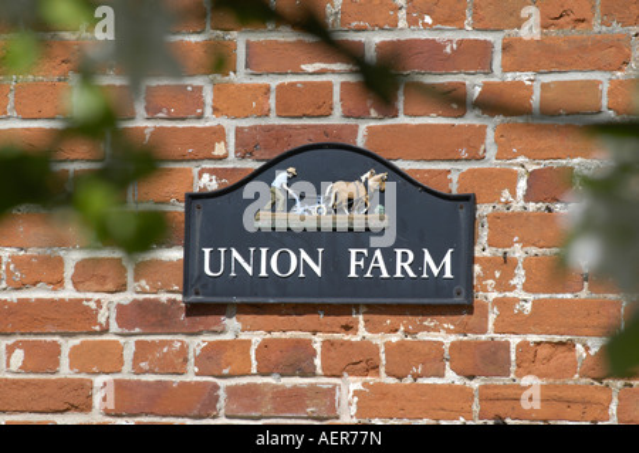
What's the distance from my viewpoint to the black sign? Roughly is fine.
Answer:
About 2.3 meters
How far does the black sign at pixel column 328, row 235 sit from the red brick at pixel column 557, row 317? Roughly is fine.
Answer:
About 0.4 meters
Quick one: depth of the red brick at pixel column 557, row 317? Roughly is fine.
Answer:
About 2.2 meters
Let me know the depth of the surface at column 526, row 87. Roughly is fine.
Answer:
About 2.2 meters
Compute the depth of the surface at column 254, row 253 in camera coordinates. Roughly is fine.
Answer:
About 2.3 meters
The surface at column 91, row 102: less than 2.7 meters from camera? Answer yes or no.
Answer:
Yes
